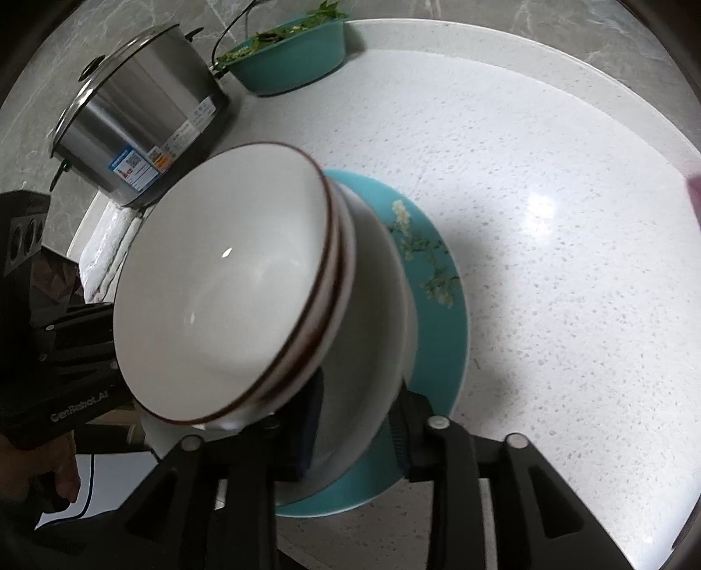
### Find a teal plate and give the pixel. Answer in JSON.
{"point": [443, 325]}

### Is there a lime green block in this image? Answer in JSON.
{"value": false}

